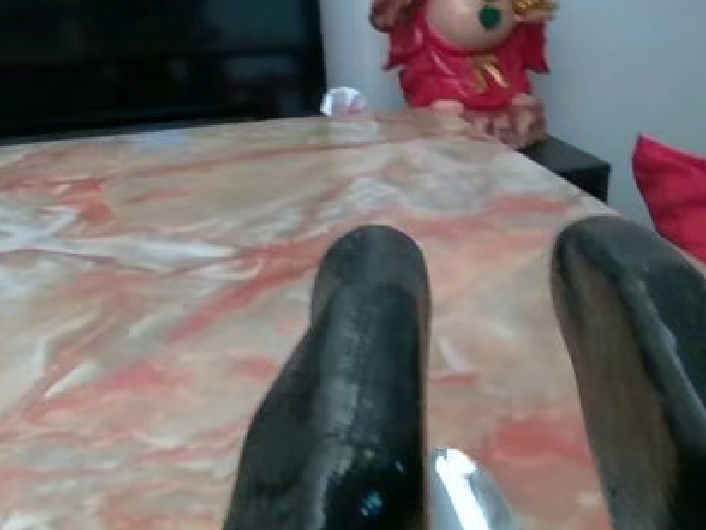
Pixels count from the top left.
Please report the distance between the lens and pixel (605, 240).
3.4 in or so.
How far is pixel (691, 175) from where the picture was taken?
About 30.7 in.
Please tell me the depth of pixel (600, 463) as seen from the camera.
Maybe 3.4 in.
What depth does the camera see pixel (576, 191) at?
20.7 in.
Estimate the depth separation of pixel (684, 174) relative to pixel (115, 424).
Depth difference is 19.7 in.
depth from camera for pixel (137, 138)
Somewhere near 31.4 in.
